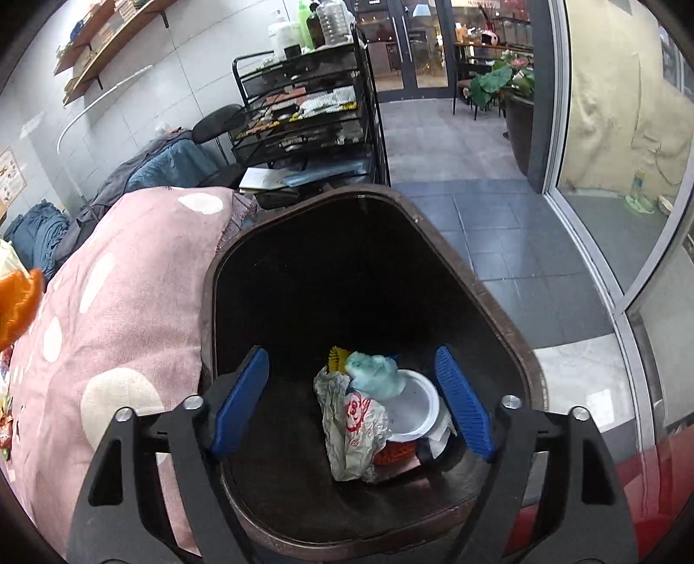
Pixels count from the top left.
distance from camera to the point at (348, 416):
11.3 inches
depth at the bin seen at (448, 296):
7.9 inches
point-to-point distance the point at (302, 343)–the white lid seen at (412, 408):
7.3 inches
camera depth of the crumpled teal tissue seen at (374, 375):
12.3 inches
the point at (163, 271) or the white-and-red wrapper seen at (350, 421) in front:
The point at (163, 271)
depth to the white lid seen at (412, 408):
12.4 inches
